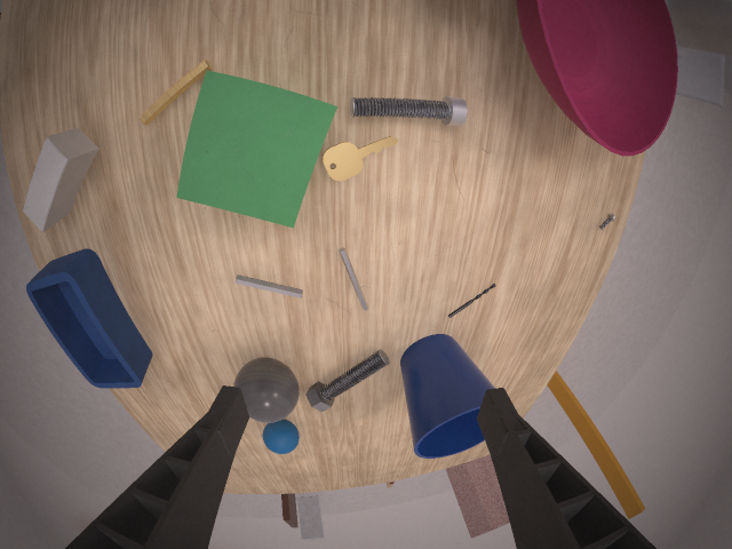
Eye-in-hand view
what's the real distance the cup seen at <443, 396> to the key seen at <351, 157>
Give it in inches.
7.0
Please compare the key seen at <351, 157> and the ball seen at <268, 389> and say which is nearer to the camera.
key
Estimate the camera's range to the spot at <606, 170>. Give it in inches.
8.2
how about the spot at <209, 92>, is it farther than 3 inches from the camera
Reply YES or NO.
YES.
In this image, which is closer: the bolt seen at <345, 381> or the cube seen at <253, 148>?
cube
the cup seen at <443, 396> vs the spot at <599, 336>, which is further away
spot at <599, 336>
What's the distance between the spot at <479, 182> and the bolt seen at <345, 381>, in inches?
7.9
